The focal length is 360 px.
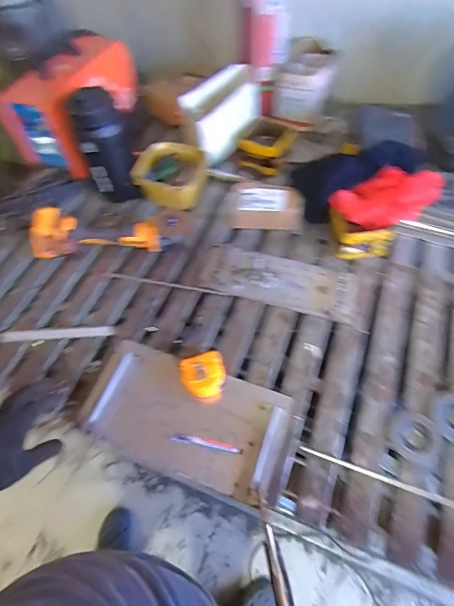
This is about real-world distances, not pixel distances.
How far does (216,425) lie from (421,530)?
0.374 metres

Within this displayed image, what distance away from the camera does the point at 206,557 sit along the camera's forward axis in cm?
126.0

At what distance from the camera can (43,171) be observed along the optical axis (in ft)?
3.584

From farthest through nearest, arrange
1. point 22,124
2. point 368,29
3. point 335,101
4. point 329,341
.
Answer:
point 335,101
point 368,29
point 22,124
point 329,341

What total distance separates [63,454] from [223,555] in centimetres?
72.3

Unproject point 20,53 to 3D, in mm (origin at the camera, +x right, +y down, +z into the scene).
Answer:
(-631, -761, 1090)

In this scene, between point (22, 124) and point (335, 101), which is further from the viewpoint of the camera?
point (335, 101)

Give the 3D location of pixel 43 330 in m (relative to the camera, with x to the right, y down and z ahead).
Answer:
(-0.414, 0.062, 0.804)

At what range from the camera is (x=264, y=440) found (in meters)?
0.644

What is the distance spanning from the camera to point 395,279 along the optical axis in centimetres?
81.8

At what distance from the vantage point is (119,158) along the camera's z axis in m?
0.897

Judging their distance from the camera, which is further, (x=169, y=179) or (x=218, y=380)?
(x=169, y=179)

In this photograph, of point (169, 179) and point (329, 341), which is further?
point (169, 179)

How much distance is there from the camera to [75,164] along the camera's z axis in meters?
0.976

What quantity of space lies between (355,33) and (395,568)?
1.708 metres

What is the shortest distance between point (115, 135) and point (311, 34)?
679 mm

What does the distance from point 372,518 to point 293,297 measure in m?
0.435

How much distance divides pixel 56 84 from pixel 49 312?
23.41 inches

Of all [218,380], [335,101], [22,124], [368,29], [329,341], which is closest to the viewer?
[218,380]

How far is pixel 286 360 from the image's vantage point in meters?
0.738

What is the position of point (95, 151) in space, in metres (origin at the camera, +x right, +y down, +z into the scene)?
(-0.307, -0.355, 0.835)

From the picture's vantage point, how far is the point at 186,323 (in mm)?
803

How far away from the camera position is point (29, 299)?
2.834 feet
